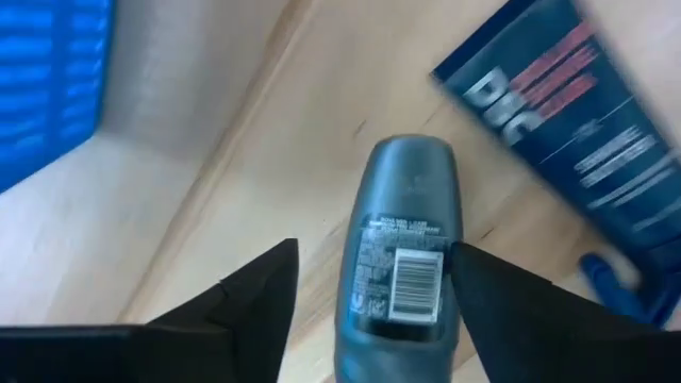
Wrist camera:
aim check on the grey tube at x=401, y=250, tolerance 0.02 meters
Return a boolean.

true

